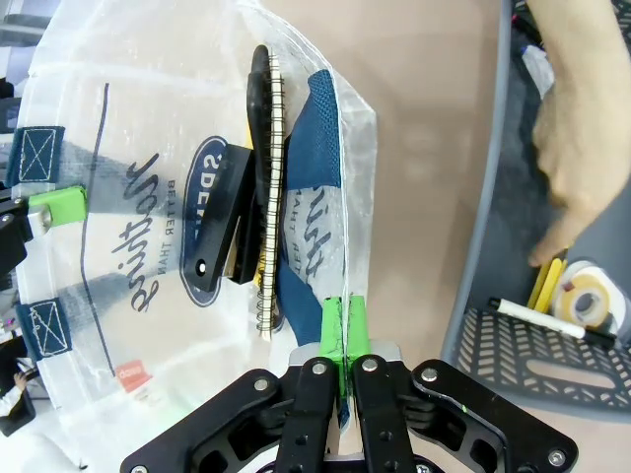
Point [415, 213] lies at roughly 323 mm from the camera.
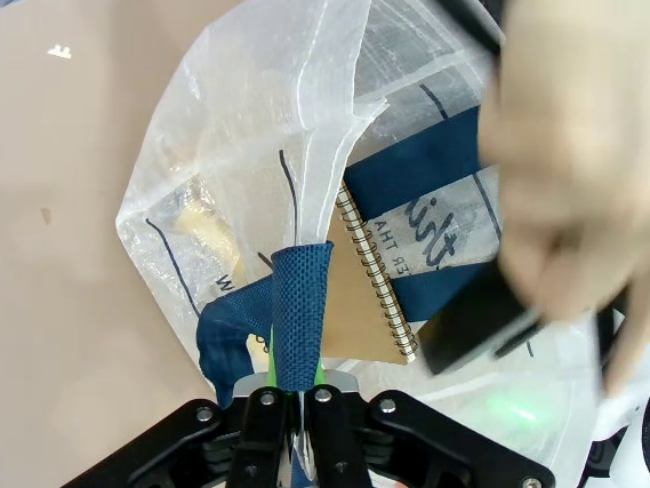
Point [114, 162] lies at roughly 299 mm from the camera.
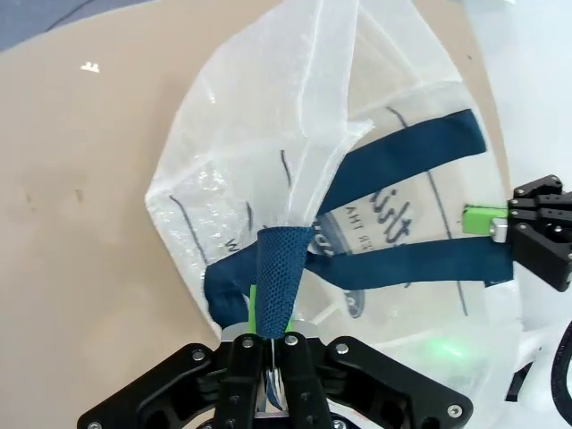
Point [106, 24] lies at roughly 277 mm from the camera.
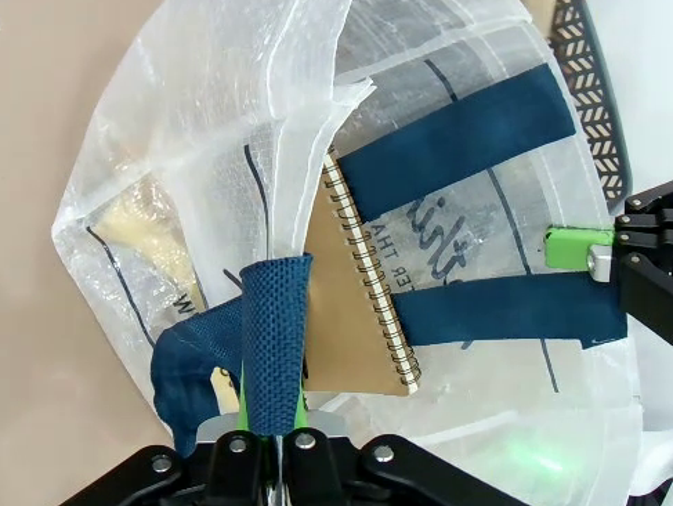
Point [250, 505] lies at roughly 86 mm from the camera.
